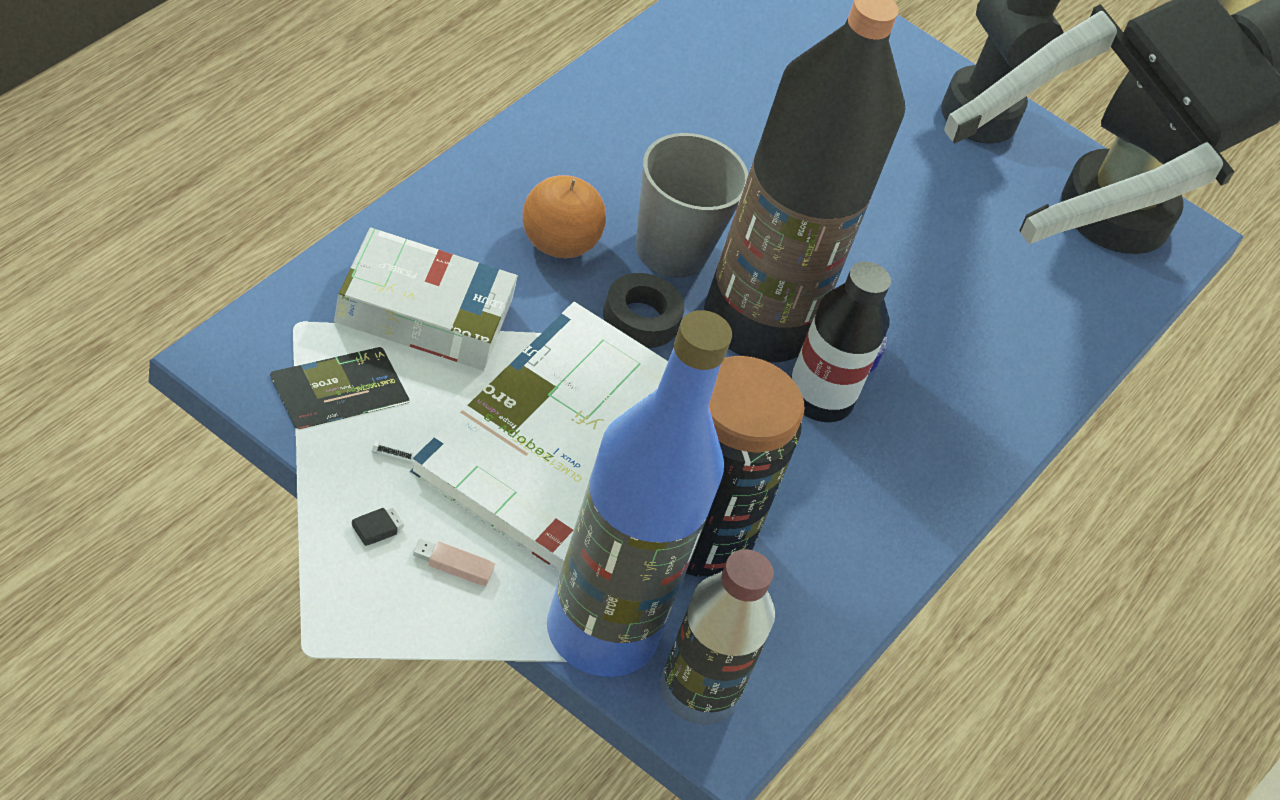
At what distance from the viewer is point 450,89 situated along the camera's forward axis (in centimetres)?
289.7

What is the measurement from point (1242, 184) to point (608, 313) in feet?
5.709

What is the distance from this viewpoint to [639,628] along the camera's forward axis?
1.398m

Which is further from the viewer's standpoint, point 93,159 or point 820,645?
point 93,159

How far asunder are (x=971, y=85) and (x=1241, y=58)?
568 mm

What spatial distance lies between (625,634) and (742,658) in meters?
0.079

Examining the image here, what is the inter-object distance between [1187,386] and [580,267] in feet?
4.524

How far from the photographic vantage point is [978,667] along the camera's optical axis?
8.088ft

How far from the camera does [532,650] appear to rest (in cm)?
143.7

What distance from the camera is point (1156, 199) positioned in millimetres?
1268

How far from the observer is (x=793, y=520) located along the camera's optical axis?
1556 mm

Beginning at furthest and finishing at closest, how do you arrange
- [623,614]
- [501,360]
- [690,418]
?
1. [501,360]
2. [623,614]
3. [690,418]

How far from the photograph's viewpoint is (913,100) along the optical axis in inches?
74.15

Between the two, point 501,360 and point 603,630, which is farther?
point 501,360

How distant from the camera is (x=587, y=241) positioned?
5.398 ft

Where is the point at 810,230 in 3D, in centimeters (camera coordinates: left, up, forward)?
(-12.0, 11.9, 154.3)

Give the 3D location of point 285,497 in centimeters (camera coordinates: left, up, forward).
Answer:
(39.0, -10.7, 241.7)
